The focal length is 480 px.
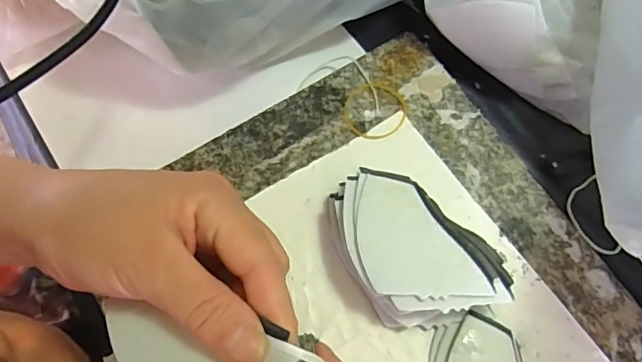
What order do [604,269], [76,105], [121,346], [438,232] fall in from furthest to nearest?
[76,105] → [604,269] → [438,232] → [121,346]

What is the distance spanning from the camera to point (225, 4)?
1.037 feet

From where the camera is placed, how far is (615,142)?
0.28 m

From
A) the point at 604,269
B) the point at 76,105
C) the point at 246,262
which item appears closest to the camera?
the point at 246,262

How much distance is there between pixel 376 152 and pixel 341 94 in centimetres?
5.3

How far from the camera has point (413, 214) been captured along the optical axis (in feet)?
0.95

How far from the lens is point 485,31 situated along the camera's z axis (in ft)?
1.12

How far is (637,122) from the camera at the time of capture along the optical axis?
270mm

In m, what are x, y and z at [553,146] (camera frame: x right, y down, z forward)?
(0.185, -0.028, 0.382)

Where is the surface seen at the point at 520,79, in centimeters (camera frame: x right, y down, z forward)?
(15.2, -7.7, 36.5)

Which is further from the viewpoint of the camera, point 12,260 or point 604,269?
point 604,269

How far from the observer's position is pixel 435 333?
1.006ft

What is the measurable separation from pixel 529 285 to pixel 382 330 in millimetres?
104

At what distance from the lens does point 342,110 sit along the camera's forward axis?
360mm

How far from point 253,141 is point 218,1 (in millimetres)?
98

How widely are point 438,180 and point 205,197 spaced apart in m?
0.19

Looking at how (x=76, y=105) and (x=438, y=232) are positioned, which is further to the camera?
(x=76, y=105)

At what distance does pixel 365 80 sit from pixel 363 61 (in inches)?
0.67

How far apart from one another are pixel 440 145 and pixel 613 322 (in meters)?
0.16

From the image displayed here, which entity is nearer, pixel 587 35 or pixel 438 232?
pixel 438 232

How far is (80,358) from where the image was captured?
1.226 ft

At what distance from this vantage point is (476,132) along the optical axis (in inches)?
14.01

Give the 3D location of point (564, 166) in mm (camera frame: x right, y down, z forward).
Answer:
(188, -11, 370)
